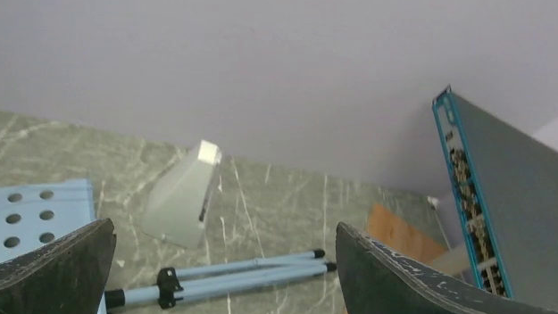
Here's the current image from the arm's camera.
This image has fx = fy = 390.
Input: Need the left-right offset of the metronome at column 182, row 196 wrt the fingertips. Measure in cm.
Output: Roughly 8.2cm left for the metronome at column 182, row 196.
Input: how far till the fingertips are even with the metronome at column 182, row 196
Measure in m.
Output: I'd say 0.272m.
